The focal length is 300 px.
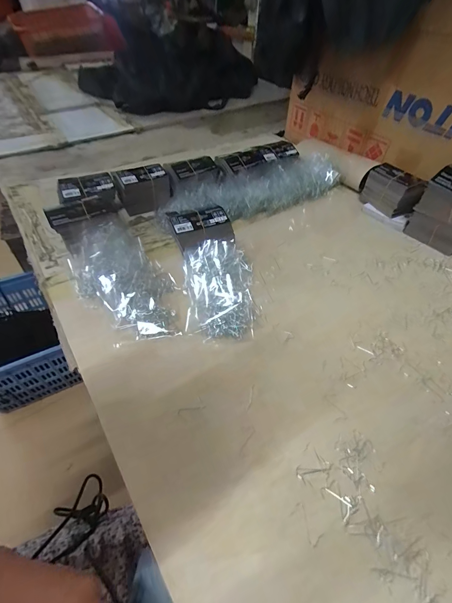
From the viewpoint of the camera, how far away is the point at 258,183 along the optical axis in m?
0.62

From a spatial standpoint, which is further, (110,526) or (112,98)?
(112,98)

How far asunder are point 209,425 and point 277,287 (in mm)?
253

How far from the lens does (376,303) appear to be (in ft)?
1.63

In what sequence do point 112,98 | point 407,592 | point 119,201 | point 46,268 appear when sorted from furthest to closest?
point 112,98, point 119,201, point 46,268, point 407,592

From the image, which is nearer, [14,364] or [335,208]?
[335,208]

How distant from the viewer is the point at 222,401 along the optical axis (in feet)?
1.25

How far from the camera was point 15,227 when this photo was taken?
1.06m

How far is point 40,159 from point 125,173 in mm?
400

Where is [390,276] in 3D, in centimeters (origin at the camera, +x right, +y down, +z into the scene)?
(29.3, -4.4, 54.3)

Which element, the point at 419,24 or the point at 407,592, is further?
the point at 419,24

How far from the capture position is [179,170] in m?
0.64

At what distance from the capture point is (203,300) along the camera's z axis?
0.47 meters

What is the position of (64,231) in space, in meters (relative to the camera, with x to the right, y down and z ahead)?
(-0.271, -0.117, 0.511)

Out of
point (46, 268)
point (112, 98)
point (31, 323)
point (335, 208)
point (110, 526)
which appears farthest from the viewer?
point (31, 323)

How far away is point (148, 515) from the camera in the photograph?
29.8cm

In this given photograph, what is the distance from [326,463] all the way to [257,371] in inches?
5.19

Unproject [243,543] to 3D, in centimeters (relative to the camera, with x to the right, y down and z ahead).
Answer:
(1.6, 22.8, 28.7)

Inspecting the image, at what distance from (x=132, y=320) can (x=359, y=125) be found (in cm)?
72.2

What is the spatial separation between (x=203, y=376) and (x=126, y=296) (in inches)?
6.89

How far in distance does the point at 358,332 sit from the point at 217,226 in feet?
0.94

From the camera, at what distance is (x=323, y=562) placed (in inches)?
10.98

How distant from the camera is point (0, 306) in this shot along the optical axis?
1150mm
